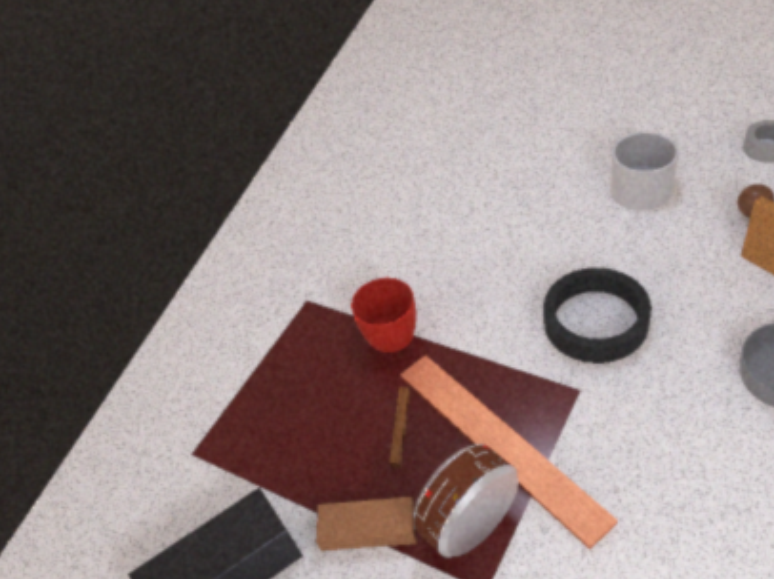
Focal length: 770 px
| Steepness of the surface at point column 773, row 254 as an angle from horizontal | 90° |
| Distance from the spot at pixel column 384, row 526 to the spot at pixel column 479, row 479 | 4 in |
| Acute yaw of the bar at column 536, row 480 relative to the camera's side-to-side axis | 51° |
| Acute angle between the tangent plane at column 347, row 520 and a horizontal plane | 0° |
